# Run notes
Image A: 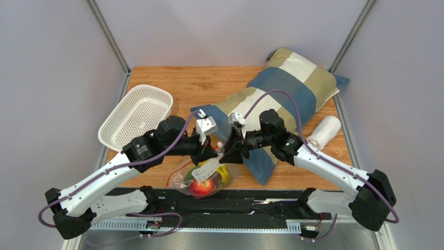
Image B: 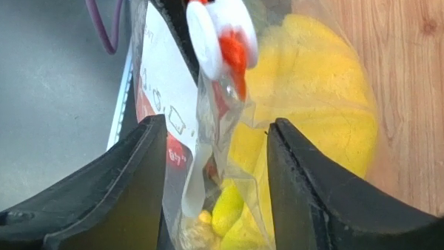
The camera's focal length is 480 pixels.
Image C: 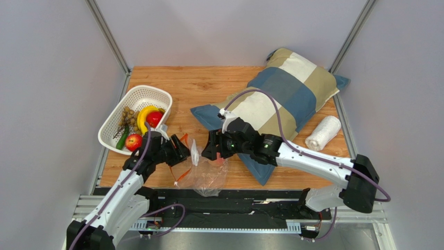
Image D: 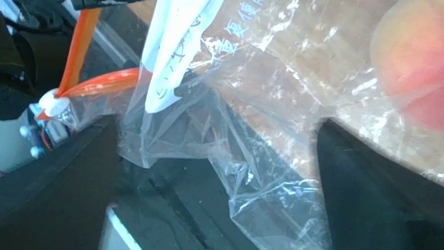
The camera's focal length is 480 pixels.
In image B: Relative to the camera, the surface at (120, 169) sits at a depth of 0.100 metres.
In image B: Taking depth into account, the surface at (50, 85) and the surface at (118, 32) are 0.094 metres apart.
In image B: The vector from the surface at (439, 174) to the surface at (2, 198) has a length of 0.391 metres.
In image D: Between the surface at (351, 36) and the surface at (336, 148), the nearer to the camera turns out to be the surface at (336, 148).
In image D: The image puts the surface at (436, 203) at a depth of 0.081 metres.
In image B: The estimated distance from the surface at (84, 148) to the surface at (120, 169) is 0.375 metres.
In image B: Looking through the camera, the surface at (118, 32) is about 0.499 metres away.
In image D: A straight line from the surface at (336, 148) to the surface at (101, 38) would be 0.356 metres long.
